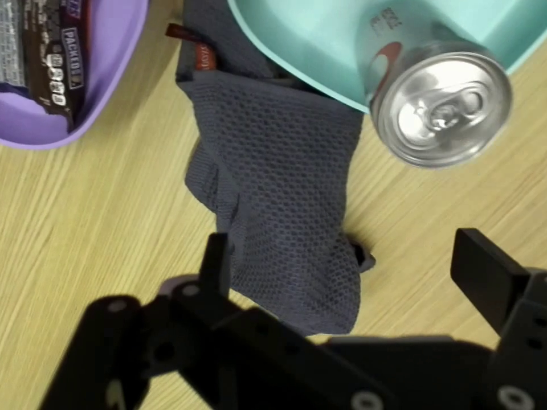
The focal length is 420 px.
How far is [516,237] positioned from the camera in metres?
0.348

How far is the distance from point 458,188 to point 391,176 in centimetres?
5.3

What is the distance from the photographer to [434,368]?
0.283 ft

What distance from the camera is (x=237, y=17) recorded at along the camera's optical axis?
233 millimetres

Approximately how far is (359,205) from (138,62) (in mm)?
198

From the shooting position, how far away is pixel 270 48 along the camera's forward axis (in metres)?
0.244

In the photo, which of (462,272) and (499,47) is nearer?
(462,272)

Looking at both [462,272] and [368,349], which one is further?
[462,272]

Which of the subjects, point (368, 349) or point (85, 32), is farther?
point (85, 32)

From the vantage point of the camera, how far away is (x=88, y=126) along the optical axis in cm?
27.4

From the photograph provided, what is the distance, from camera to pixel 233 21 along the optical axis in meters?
0.249

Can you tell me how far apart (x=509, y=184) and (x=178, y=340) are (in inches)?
11.89

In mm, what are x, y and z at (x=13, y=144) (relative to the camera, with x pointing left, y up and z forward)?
(180, 42, 284)

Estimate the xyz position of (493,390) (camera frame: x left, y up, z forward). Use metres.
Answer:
(-0.037, -0.031, 0.072)

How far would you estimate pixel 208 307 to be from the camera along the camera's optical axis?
104 mm

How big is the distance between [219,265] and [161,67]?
200mm

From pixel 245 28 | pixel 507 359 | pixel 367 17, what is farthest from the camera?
pixel 367 17

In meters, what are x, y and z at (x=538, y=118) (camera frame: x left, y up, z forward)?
(-0.183, 0.060, 0.291)

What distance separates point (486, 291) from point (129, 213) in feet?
0.948

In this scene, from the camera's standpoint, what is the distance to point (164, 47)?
275mm

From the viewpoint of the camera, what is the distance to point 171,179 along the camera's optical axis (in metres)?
0.331

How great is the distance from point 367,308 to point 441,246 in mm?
94

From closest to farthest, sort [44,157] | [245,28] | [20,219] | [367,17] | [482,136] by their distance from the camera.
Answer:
1. [482,136]
2. [245,28]
3. [367,17]
4. [44,157]
5. [20,219]
